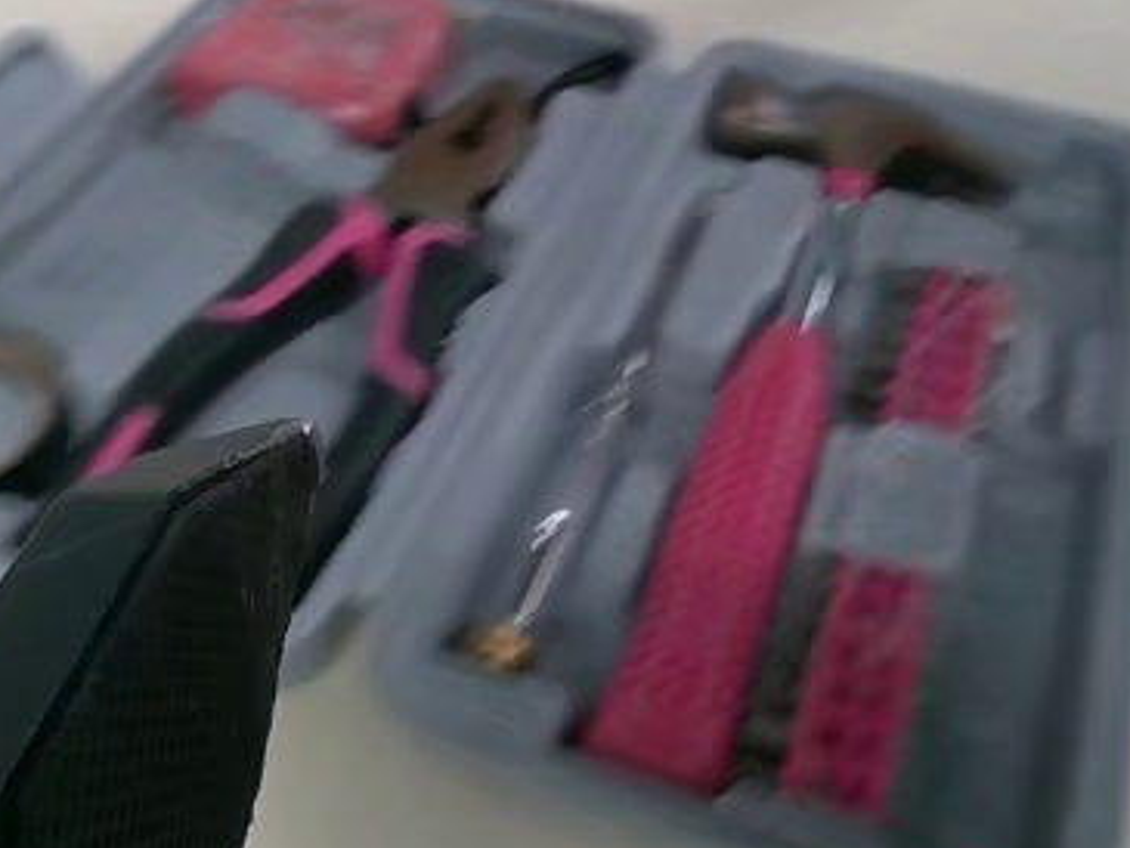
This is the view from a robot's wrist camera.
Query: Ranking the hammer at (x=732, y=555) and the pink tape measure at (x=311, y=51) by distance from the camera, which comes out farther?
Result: the pink tape measure
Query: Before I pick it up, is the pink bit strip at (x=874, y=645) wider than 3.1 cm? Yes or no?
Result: no
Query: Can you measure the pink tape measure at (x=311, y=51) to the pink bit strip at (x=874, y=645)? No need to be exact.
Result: 20 cm
